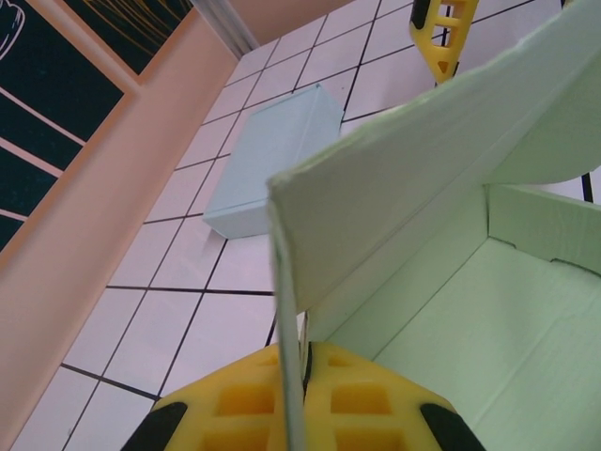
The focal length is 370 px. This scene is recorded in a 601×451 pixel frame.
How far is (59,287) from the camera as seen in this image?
468mm

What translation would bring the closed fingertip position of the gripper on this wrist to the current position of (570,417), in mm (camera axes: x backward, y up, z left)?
(-64, -47, -115)

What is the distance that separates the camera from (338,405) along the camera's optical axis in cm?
7.0

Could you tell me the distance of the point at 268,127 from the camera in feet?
1.273

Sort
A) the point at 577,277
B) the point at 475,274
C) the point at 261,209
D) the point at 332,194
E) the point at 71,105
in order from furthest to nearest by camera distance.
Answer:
the point at 71,105 > the point at 261,209 > the point at 475,274 > the point at 577,277 > the point at 332,194

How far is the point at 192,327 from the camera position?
339mm

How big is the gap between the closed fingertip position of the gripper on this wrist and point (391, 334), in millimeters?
137

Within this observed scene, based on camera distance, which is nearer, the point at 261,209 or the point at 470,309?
the point at 470,309

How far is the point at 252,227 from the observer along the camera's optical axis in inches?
13.86

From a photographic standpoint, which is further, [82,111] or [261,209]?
[82,111]

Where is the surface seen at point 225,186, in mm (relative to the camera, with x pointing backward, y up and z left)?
(-364, 40, 71)

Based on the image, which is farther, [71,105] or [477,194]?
[71,105]

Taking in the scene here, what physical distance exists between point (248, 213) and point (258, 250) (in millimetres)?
39

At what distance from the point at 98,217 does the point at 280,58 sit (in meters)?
0.370

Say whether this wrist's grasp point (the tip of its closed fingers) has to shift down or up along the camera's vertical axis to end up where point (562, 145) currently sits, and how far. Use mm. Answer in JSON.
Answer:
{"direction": "up", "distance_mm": 73}

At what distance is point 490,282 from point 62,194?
50.5 cm

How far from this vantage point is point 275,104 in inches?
16.04

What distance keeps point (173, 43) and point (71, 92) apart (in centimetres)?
21.3

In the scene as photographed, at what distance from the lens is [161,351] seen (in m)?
0.342

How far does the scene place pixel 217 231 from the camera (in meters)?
0.373

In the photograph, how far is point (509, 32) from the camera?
32.9 cm

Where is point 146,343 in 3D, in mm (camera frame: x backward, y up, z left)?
(-362, -114, 149)

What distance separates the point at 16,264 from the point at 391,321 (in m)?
0.448

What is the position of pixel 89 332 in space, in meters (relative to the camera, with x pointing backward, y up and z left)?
(-0.435, -0.124, 0.247)

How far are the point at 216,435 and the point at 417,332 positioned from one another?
0.586ft

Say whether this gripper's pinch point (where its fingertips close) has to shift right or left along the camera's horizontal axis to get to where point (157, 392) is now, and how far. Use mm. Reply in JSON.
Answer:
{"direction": "left", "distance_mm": 122}

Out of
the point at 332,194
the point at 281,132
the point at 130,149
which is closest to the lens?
the point at 332,194
